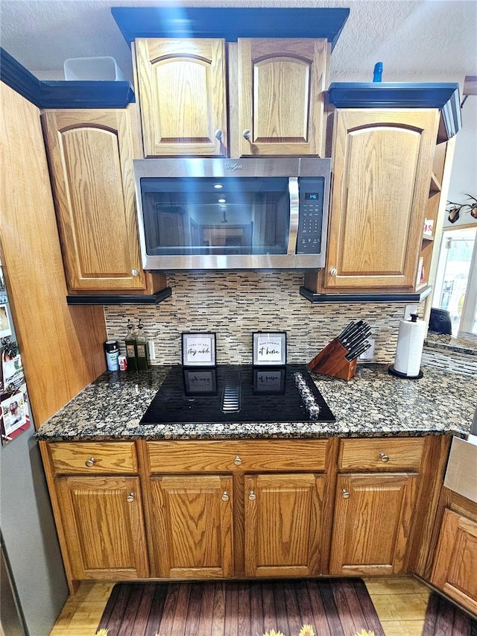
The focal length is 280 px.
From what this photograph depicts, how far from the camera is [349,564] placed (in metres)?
1.32

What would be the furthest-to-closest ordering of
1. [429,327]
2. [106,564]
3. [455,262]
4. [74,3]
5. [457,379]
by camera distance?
[455,262] > [429,327] > [457,379] > [106,564] > [74,3]

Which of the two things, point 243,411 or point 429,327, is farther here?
point 429,327

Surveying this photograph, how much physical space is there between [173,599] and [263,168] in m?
2.01

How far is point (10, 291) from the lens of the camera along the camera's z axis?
3.25 feet

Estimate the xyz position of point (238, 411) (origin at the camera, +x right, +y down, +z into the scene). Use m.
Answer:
(0.00, 0.42, 1.26)

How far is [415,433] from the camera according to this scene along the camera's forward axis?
3.69 feet

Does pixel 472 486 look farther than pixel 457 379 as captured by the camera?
No

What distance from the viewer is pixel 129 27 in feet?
3.49

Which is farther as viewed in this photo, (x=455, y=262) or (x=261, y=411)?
(x=455, y=262)

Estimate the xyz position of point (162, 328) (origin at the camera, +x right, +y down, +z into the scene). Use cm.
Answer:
(-47, 6, 170)

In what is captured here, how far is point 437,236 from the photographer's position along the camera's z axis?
1526 millimetres

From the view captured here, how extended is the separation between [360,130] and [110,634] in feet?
7.91

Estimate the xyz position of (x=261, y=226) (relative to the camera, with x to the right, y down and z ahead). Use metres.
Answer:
(0.10, -0.39, 1.19)

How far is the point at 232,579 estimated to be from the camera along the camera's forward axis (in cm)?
140

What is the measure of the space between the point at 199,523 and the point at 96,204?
1.47 metres

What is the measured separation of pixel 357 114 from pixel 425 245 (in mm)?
805

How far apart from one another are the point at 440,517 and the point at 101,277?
6.06 ft

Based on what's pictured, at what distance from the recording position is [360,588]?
1376 mm

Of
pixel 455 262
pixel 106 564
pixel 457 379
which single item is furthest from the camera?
pixel 455 262

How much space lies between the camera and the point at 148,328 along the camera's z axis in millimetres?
1702

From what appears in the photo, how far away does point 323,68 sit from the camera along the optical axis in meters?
1.11

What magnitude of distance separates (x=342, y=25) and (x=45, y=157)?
1.29 m
